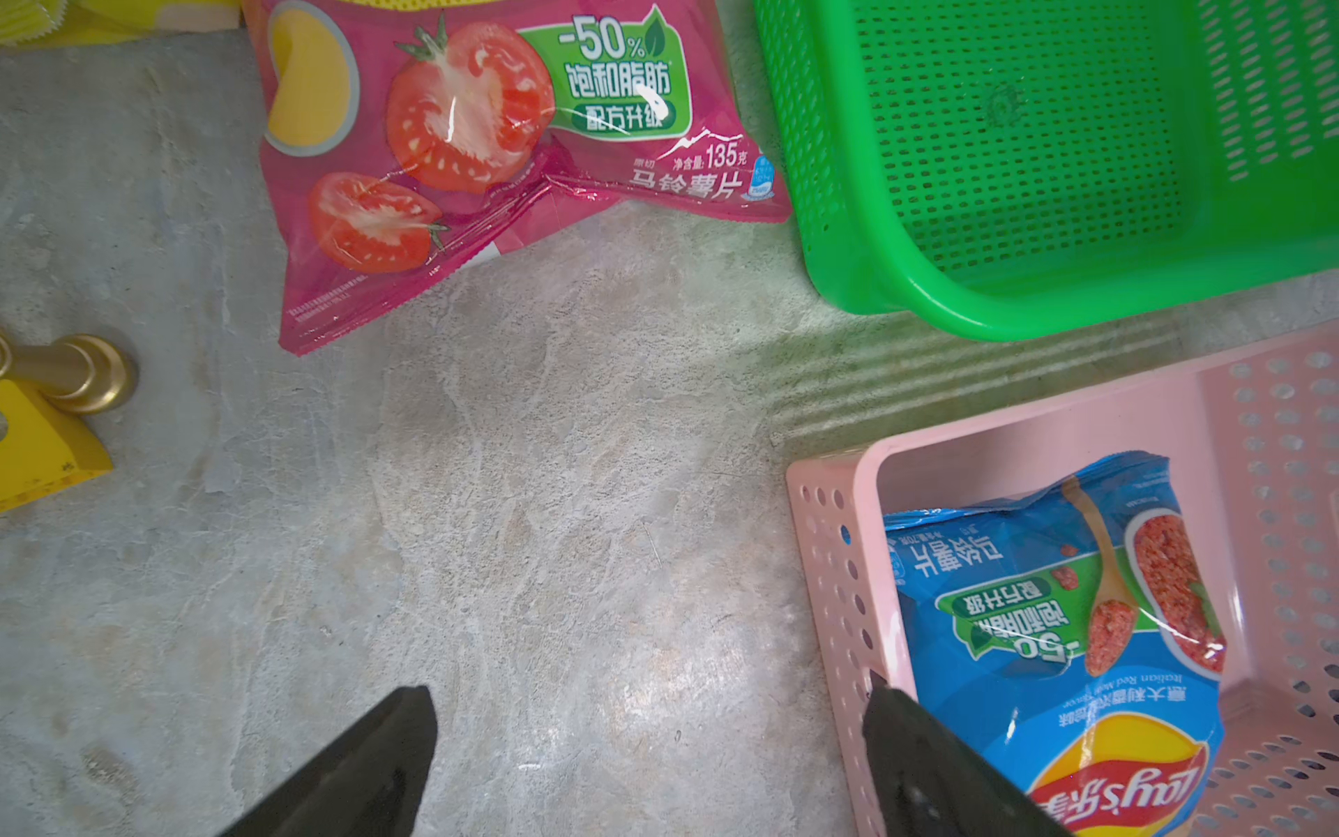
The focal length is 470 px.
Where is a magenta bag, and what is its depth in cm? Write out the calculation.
Location: (462, 126)
Edge pixels: (266, 178), (741, 127)
Apparent size = √((741 - 266)² + (178 - 127)²) = 478 px
True size ≈ 16.2 cm
Depth = focal length × true size / apparent size = 470 × 16.2 / 478 = 15.9 cm
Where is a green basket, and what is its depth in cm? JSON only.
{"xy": [1053, 167], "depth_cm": 30.2}
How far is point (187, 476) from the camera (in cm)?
20.3
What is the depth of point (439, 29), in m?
0.14
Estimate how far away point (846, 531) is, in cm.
20.2
